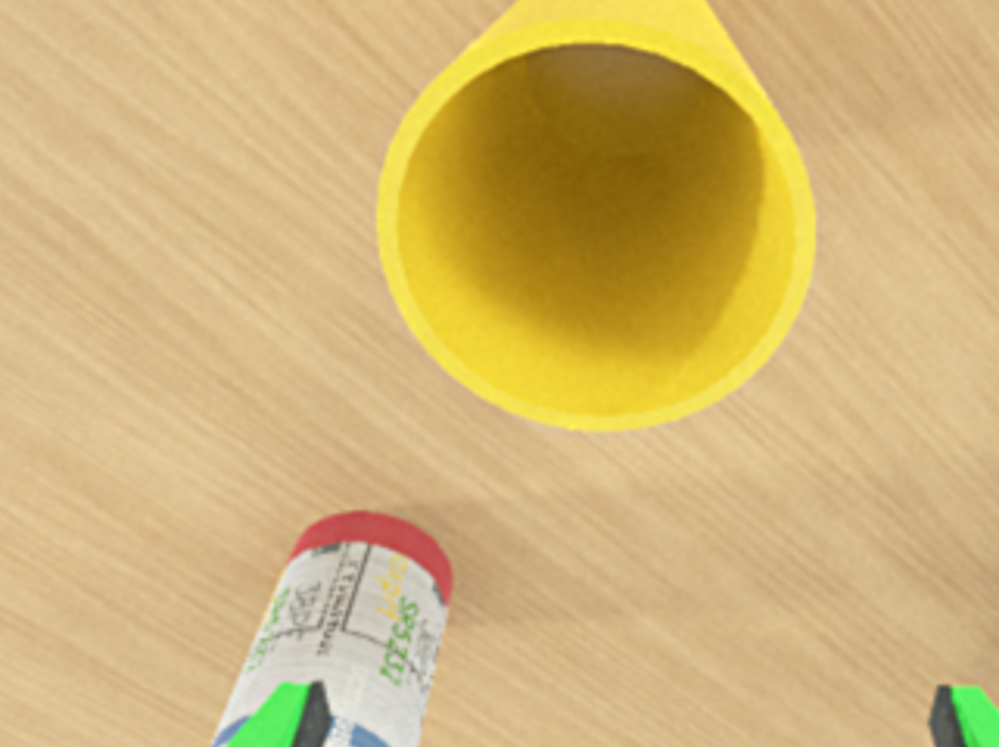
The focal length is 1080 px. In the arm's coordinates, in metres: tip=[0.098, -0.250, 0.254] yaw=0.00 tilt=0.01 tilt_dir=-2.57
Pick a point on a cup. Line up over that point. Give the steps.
Cup: pixel (599, 203)
Going straight down, the gripper lands at: (647, 128)
Gap right in the picture ≈ -0.010 m
Gap up in the picture ≈ -0.009 m
Picture right, in the arm's axes = (cos(yaw), sin(yaw)) = (cos(0.00), sin(0.00)) = (1.000, 0.000)
Picture up, in the arm's axes = (-sin(yaw), cos(yaw)) = (0.000, 1.000)
Move = gap right × picture right + gap up × picture up = -0.010 × (1.000, 0.000) + (-0.009) × (0.000, 1.000) = (-0.010, -0.009) m
Goal = tip + move = (0.098, -0.250) + (-0.010, -0.009) = (0.088, -0.259) m
Distance to move = √((-0.010)² + (-0.009)²) = 0.013 m
Already lined up (within 0.02 m)? 0.013 < 0.02, so yes
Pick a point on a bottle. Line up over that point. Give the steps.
Bottle: pixel (378, 676)
Going straight down, the gripper lands at: (647, 128)
Gap right in the picture ≈ -0.067 m
Gap up in the picture ≈ -0.124 m
Picture right, in the arm's axes = (cos(yaw), sin(yaw)) = (cos(0.00), sin(0.00)) = (1.000, 0.000)
Picture up, in the arm's axes = (-sin(yaw), cos(yaw)) = (0.000, 1.000)
Move = gap right × picture right + gap up × picture up = -0.067 × (1.000, 0.000) + (-0.124) × (0.000, 1.000) = (-0.067, -0.124) m
Goal = tip + move = (0.098, -0.250) + (-0.067, -0.124) = (0.031, -0.374) m
Distance to move = √((-0.067)² + (-0.124)²) = 0.141 m
Already lined up (within 0.02 m)? 0.141 ≥ 0.02, so no
